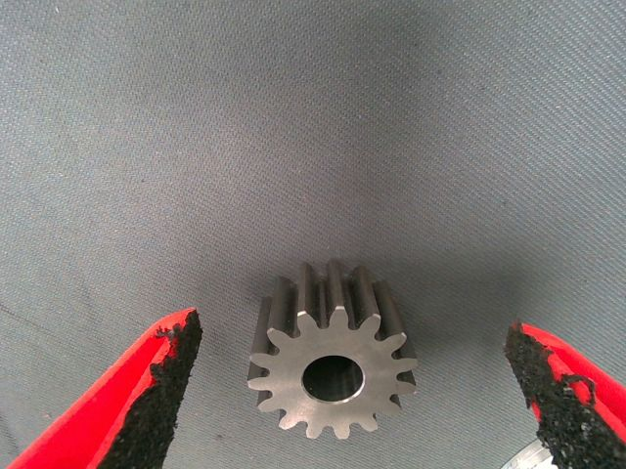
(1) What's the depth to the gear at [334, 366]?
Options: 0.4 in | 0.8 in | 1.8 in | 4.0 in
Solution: 4.0 in
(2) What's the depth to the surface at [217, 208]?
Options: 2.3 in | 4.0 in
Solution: 4.0 in
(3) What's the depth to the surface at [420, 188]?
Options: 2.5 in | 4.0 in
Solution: 4.0 in
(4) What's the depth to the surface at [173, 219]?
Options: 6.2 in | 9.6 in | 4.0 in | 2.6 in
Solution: 4.0 in
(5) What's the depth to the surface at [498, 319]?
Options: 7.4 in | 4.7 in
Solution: 4.7 in
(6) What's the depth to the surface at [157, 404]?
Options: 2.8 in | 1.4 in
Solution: 2.8 in
